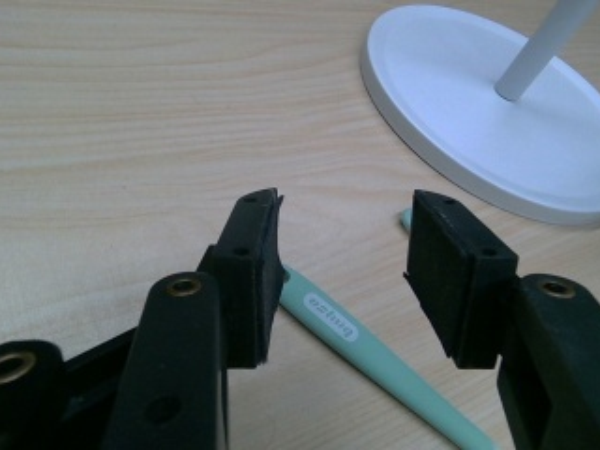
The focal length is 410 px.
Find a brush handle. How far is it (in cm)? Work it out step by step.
Pixel: (308, 304)
Opposite edges: (372, 379), (393, 355)
Span in the image = √((393 − 372)² + (379 − 355)²) = 32 px
Actual span ≈ 1.2 cm
Depth = focal length × actual span / span in the image = 410 × 1.2 / 32 = 15.4 cm
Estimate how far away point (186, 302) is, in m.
0.07
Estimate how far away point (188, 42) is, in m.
0.23
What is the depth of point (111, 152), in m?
0.18
